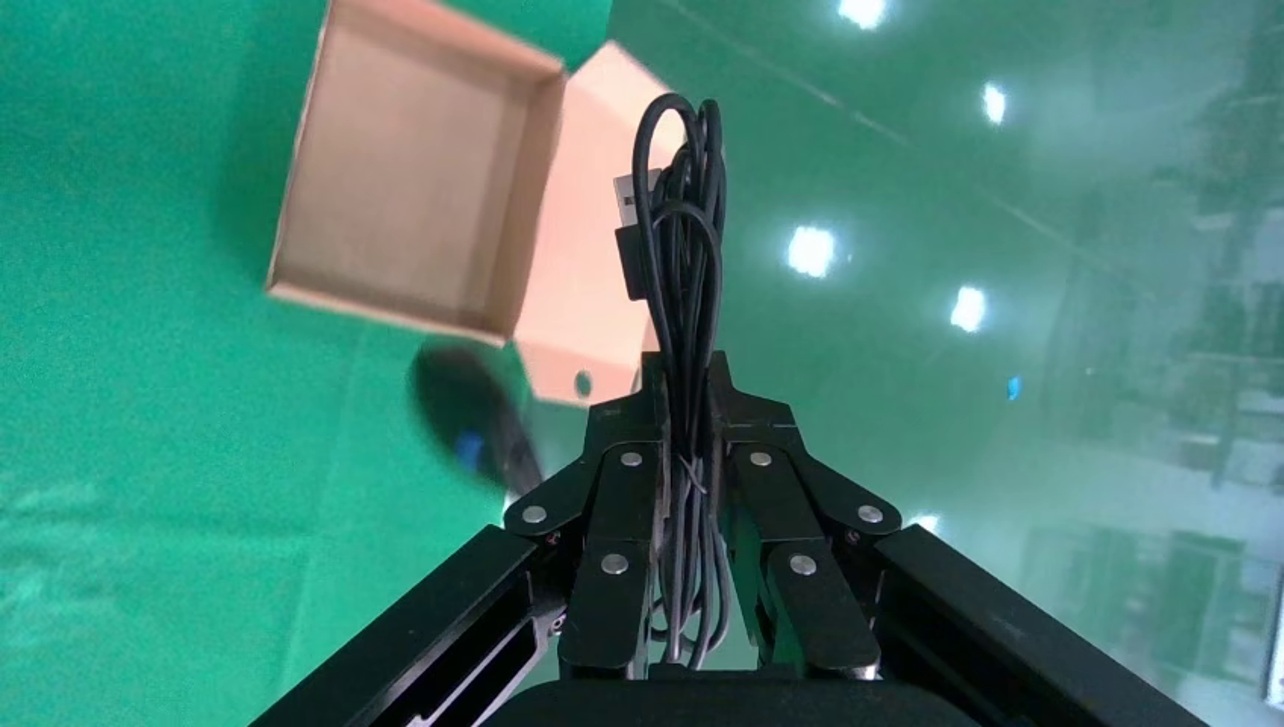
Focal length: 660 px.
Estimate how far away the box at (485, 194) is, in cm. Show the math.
True size ≈ 24.2 cm
Edges: (453, 333), (521, 43)
Apparent size = √((521 − 453)² + (333 − 43)²) = 298 px
Distance = focal length × true size ÷ apparent size = 660 × 24.2 ÷ 298 = 53.6 cm
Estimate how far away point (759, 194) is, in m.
0.727
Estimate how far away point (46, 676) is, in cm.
42.8
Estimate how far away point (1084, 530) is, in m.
1.254
